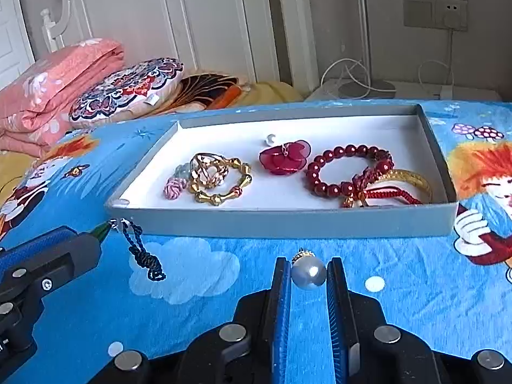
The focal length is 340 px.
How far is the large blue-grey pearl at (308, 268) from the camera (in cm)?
12.6
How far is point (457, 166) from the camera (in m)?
0.297
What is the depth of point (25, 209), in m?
0.332
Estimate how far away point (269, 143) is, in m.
0.359
